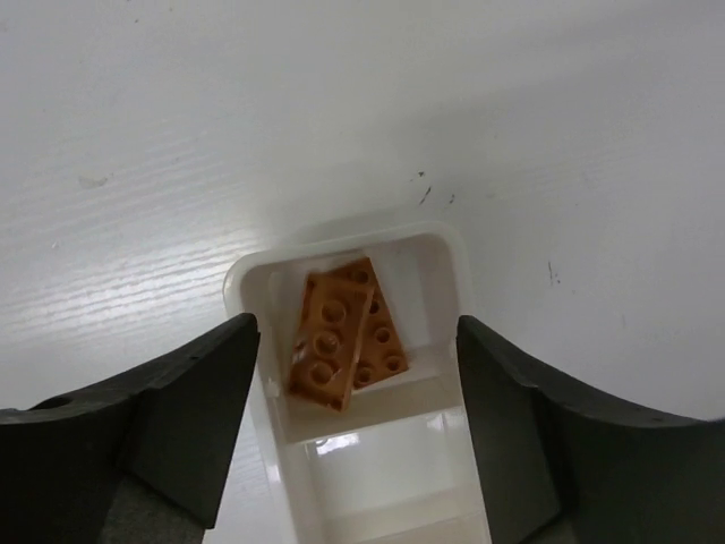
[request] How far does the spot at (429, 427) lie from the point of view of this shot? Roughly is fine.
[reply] about 25 cm
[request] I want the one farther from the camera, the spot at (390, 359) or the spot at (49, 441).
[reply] the spot at (390, 359)
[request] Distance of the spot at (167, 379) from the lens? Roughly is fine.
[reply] about 9 cm
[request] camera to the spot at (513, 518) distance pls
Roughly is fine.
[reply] about 9 cm
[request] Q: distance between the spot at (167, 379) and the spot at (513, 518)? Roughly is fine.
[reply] about 8 cm
